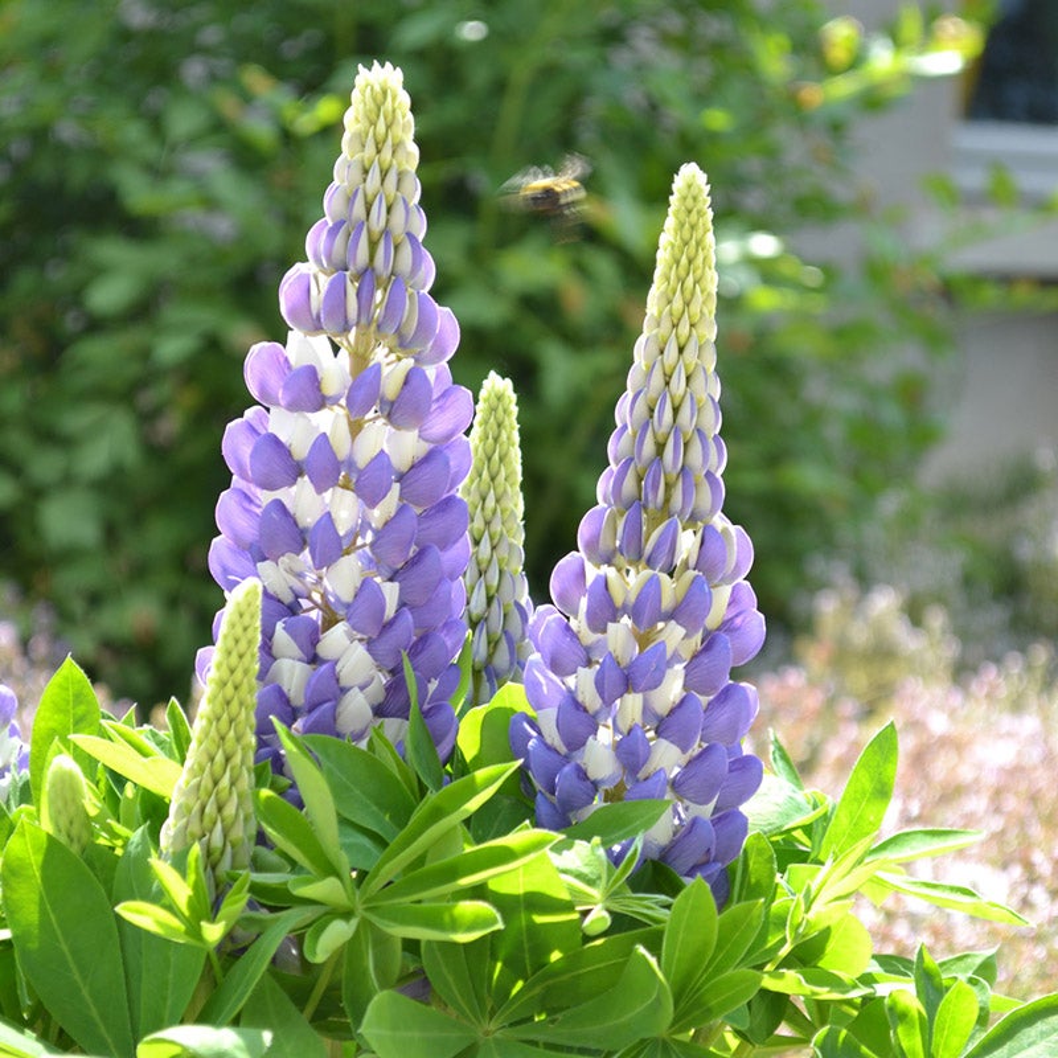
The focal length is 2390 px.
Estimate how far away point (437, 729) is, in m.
0.649
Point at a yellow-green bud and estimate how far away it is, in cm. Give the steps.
Pixel: (222, 749)
Edges: (214, 889), (249, 579)
Size in pixels = √((249 − 214)² + (889 − 579)²) = 312 px
Physical size ≈ 7.5 cm
Distance = focal length × physical size / size in pixels = 2390 × 7.5 / 312 = 57.5 cm
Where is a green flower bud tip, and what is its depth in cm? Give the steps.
Pixel: (496, 541)
Edges: (491, 697), (493, 372)
Size in pixels = √((493 − 491)² + (697 − 372)²) = 325 px
Physical size ≈ 9.3 cm
Distance = focal length × physical size / size in pixels = 2390 × 9.3 / 325 = 68.4 cm
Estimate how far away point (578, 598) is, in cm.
64.5
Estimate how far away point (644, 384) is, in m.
0.629
